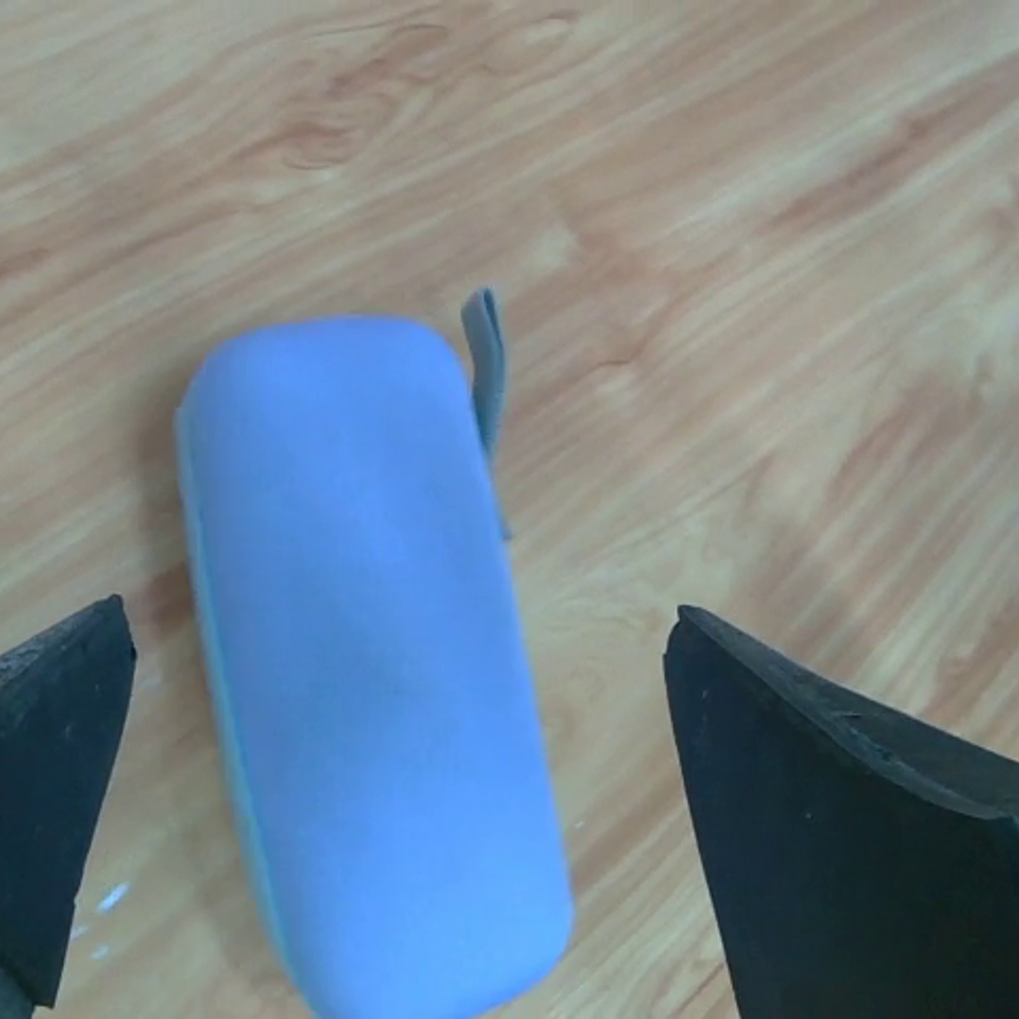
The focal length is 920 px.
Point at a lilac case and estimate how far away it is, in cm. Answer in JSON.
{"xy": [344, 546], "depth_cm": 21.6}
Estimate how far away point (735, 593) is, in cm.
32.2
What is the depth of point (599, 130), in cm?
33.1
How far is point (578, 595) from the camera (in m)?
0.298
